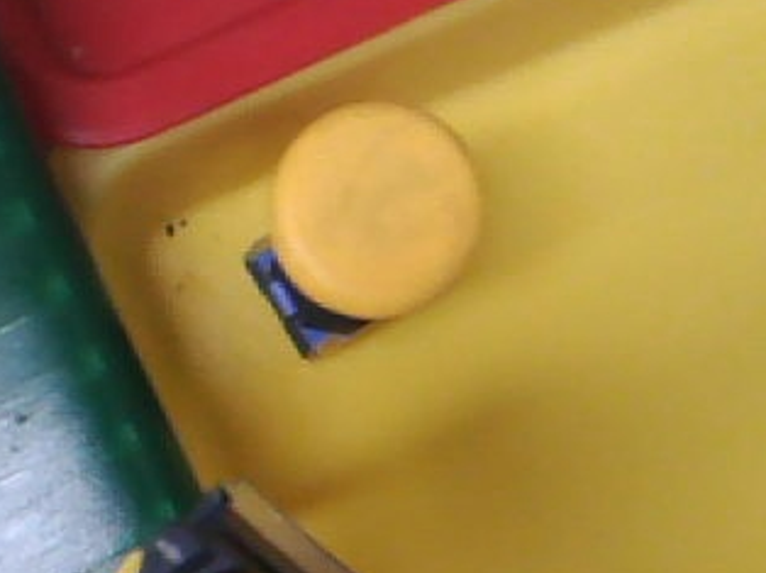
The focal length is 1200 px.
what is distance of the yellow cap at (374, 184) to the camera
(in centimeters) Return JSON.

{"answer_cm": 21.5}

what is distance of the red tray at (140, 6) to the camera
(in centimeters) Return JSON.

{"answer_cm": 28.9}

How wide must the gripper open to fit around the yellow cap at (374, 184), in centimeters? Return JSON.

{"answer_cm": 3.7}

